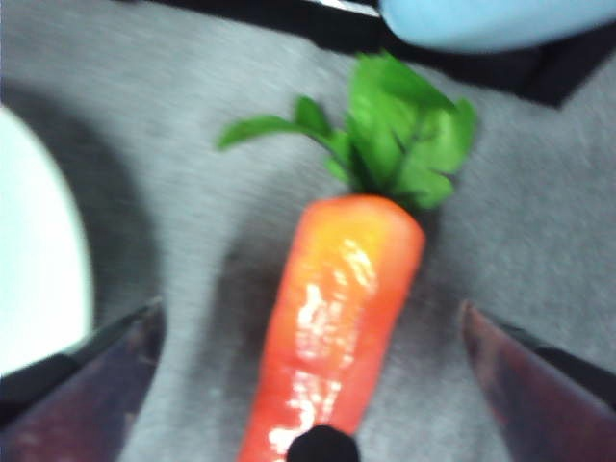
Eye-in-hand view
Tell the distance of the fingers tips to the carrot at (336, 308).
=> 1.4 centimeters
